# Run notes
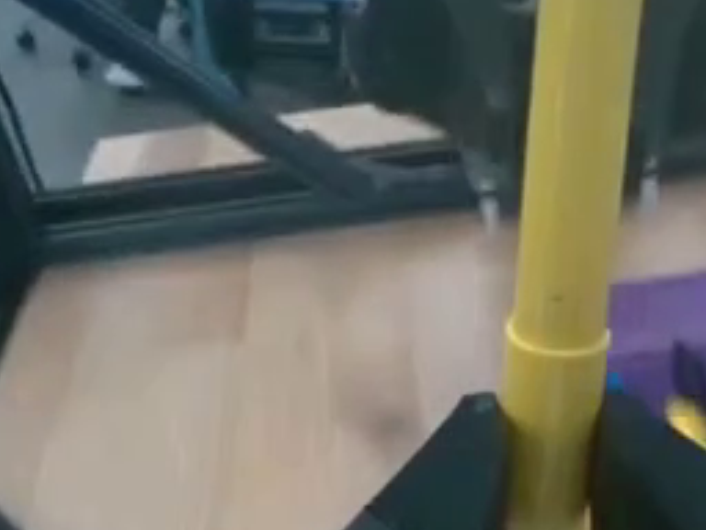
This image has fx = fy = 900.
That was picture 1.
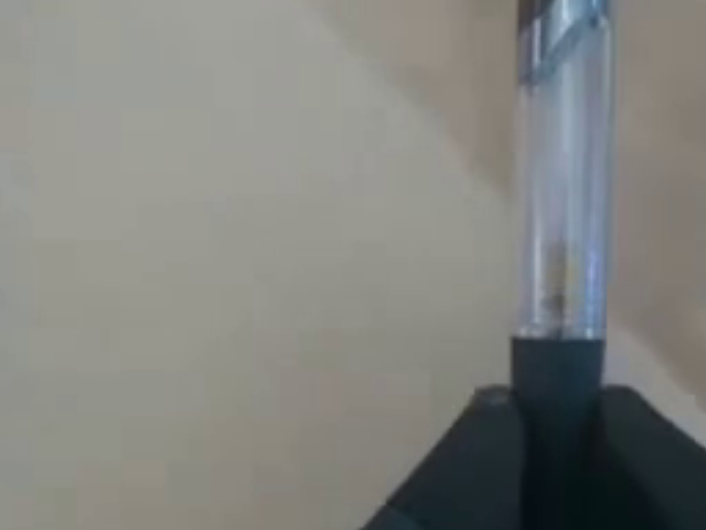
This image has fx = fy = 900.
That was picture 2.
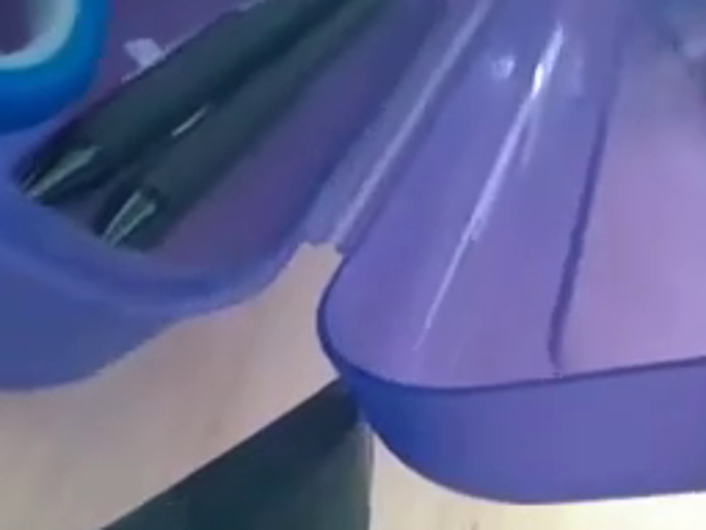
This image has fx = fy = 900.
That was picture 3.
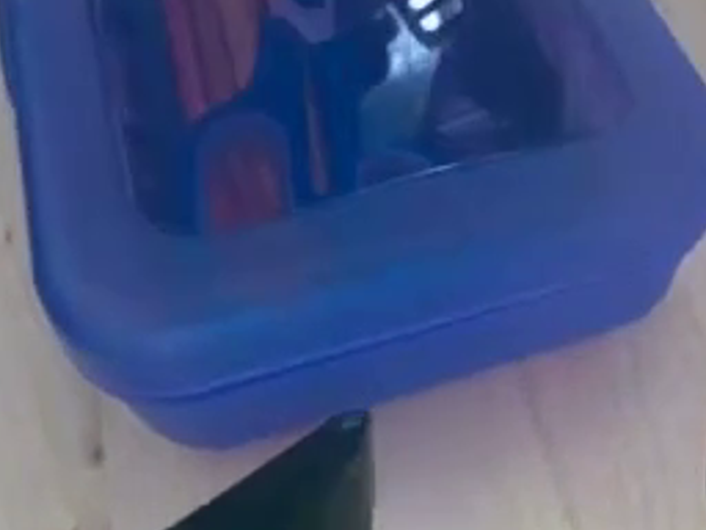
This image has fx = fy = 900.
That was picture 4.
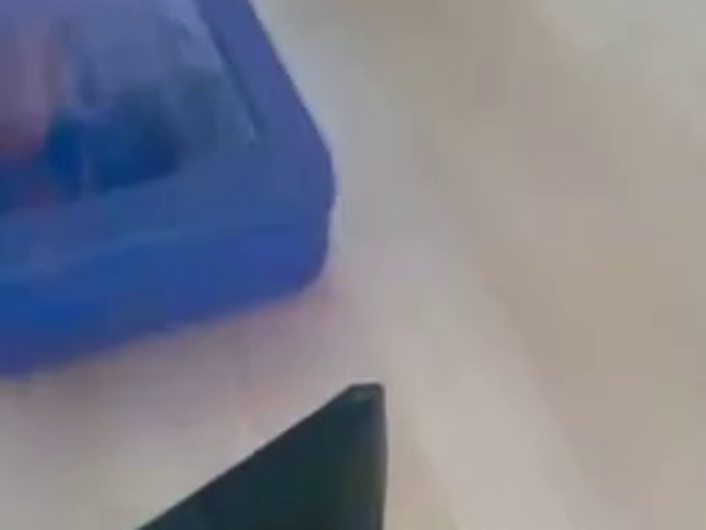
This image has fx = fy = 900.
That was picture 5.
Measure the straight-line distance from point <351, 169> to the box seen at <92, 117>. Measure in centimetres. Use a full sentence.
The actual distance between point <351, 169> and the box seen at <92, 117> is close to 9.8 cm.
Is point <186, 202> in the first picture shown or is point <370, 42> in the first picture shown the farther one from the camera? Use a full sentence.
Between point <186, 202> in the first picture shown and point <370, 42> in the first picture shown, the more distant from the lens is point <186, 202> in the first picture shown.
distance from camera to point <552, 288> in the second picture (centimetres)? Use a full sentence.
From the lens, point <552, 288> in the second picture is about 10.6 cm away.
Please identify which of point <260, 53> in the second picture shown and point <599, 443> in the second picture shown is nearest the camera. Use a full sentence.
Depth-wise, of point <260, 53> in the second picture shown and point <599, 443> in the second picture shown, the nearer is point <599, 443> in the second picture shown.
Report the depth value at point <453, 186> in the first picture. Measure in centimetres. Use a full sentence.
The depth of point <453, 186> in the first picture is 58.6 cm.
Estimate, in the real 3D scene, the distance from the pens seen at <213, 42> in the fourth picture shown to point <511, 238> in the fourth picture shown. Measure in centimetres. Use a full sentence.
The pens seen at <213, 42> in the fourth picture shown and point <511, 238> in the fourth picture shown are 11.3 cm apart.
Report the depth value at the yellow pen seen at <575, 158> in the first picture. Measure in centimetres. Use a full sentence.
Along the camera's viewing axis, the yellow pen seen at <575, 158> in the first picture is 8.5 cm out.
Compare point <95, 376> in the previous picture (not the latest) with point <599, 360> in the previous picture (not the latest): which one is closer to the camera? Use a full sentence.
The nearer to the camera, of point <95, 376> in the previous picture (not the latest) and point <599, 360> in the previous picture (not the latest), is point <95, 376> in the previous picture (not the latest).
